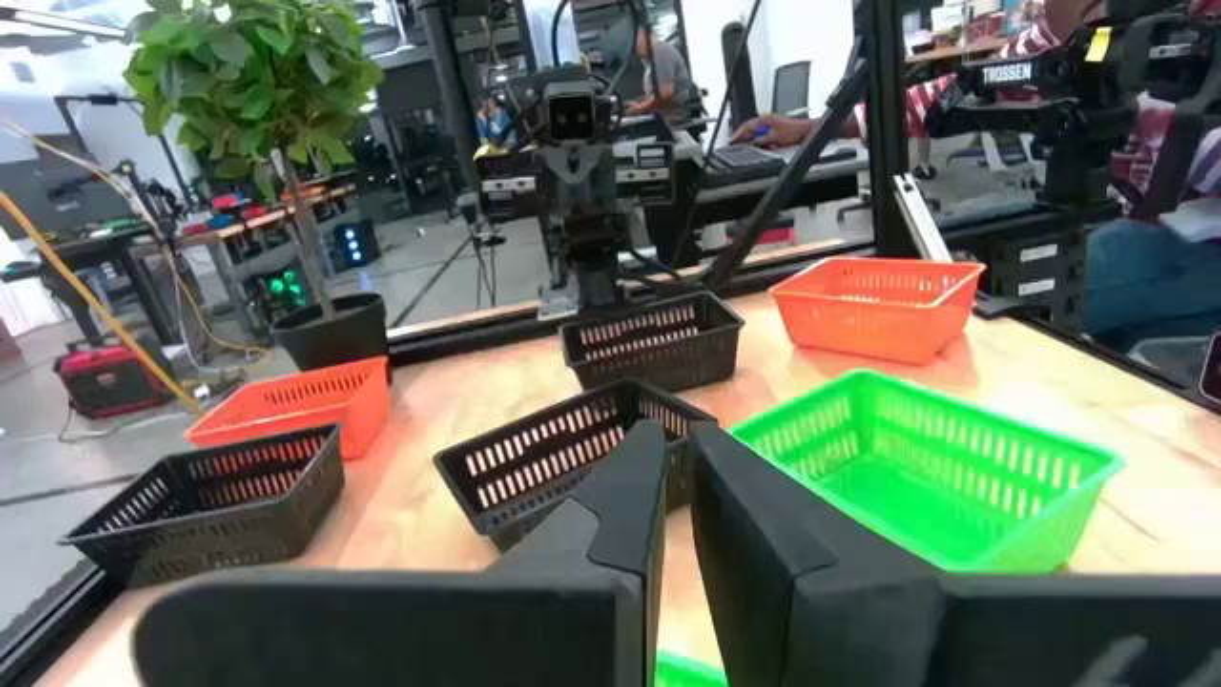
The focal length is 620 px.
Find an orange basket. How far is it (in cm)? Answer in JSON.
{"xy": [867, 306], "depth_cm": 52.0}
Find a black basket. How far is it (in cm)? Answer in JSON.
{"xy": [193, 497], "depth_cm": 49.5}
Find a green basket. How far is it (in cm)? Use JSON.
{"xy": [964, 483], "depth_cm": 34.5}
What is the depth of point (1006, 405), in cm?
43.1
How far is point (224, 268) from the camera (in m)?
4.127
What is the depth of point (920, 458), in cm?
36.9
